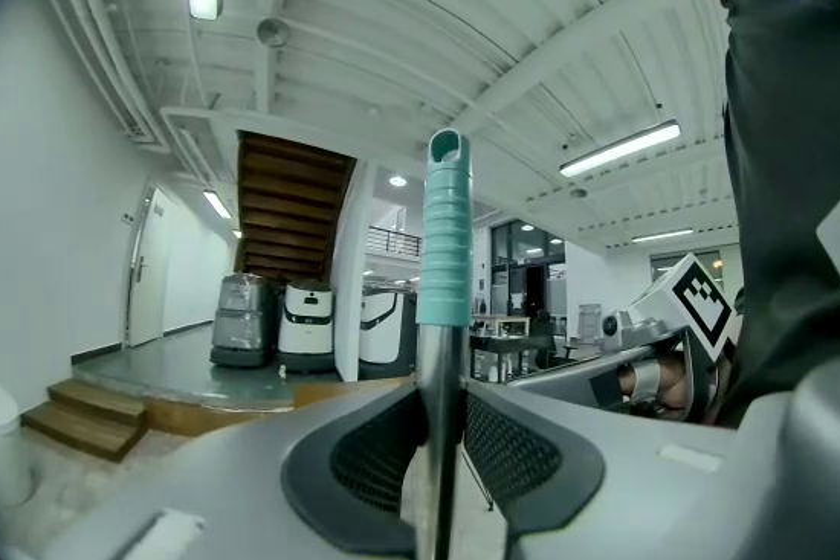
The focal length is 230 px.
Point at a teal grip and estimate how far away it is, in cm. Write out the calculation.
Position in the image: (445, 260)
Edge pixels: (424, 226), (471, 228)
Span in the image = sqrt((471 - 424)**2 + (228 - 226)**2) = 47 px
Actual span ~ 2.1 cm
Depth = focal length * actual span / span in the image = 230 * 2.1 / 47 = 10.3 cm
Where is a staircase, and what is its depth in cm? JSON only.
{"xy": [292, 183], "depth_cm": 232.5}
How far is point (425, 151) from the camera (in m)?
2.380
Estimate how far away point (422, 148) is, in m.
2.356
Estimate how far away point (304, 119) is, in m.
1.695
